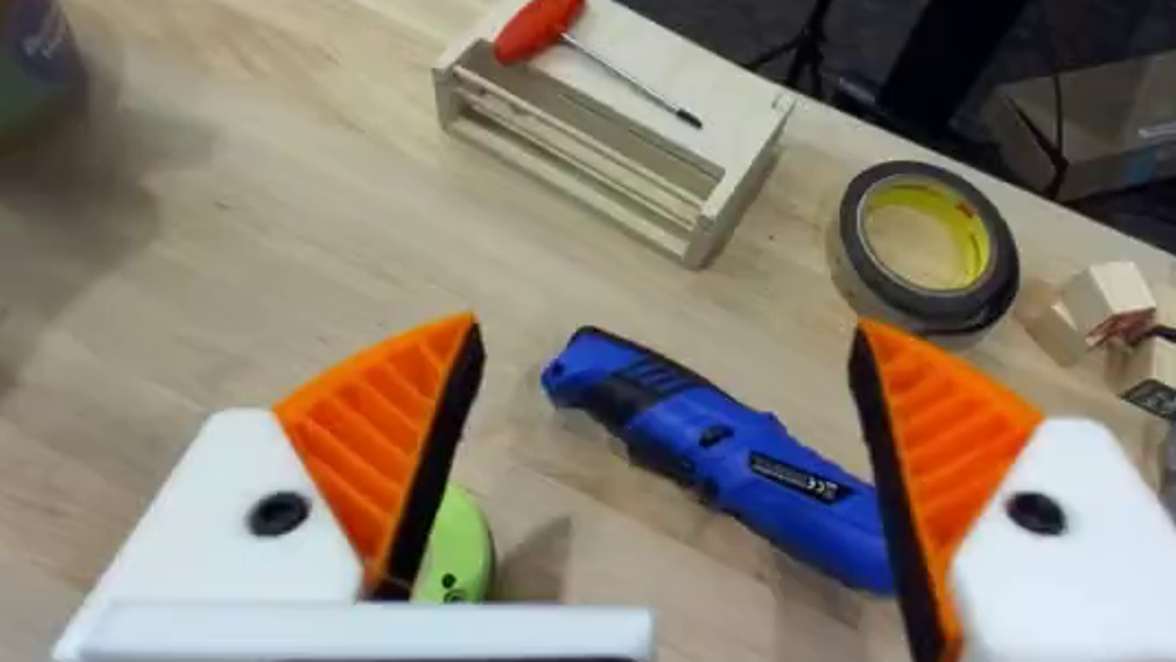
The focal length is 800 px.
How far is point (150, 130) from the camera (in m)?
0.470
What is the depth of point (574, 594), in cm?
37.7
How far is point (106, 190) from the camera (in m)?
0.447
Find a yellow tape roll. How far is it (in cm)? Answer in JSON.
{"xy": [926, 238], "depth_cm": 50.2}
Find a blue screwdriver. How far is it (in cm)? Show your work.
Location: (722, 460)
Edges: (706, 502), (761, 411)
Size in pixels = √((761 - 706)² + (502 - 411)²) = 106 px
True size ≈ 5.1 cm
Distance = focal length · true size / size in pixels = 800 · 5.1 / 106 = 38.5 cm
